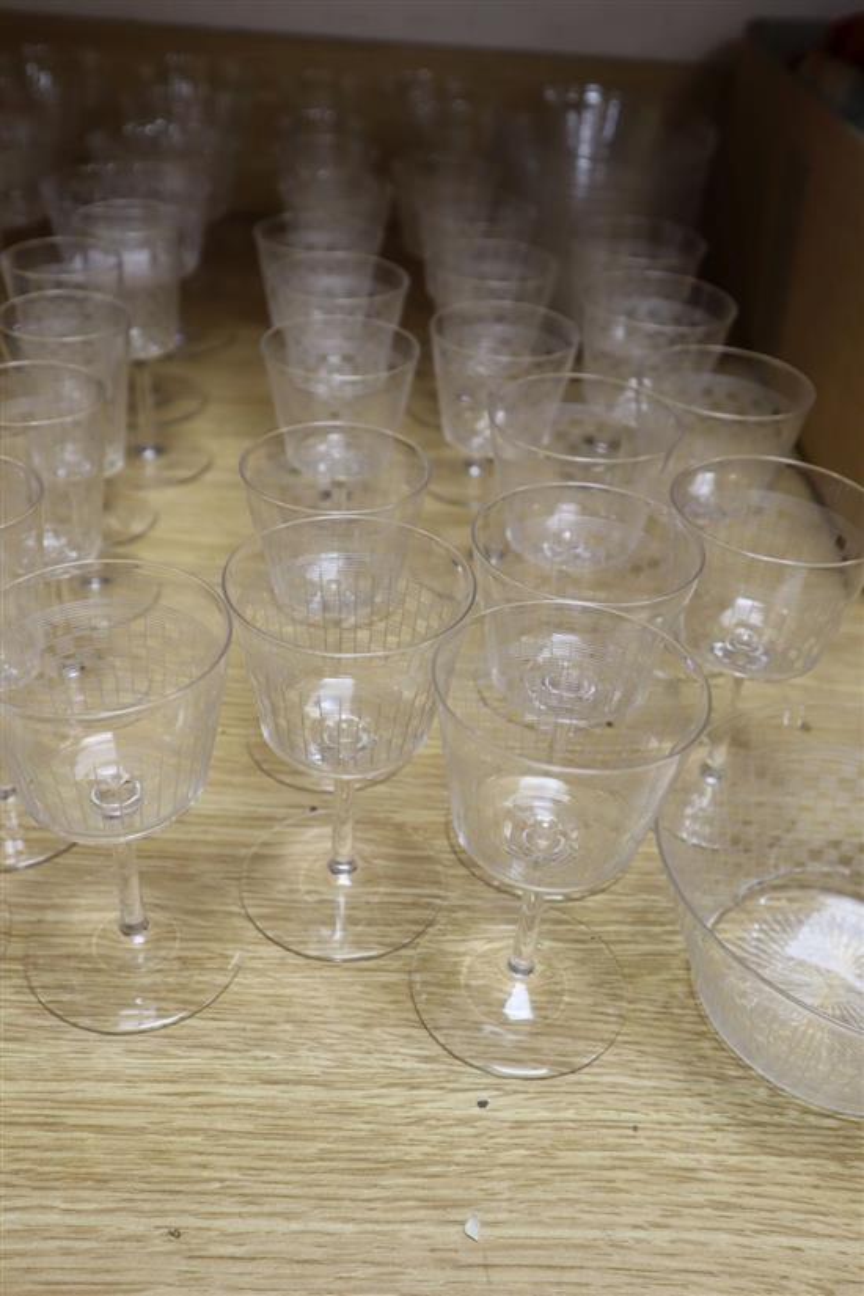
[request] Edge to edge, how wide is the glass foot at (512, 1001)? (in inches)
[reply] About 2.7 in
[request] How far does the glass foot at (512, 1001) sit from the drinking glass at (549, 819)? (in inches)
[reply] About 2.9 in
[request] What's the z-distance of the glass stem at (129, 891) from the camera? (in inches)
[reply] About 23.6 in
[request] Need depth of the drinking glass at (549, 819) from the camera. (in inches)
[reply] About 21.9 in
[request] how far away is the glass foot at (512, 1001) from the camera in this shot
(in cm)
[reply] About 59.8 cm
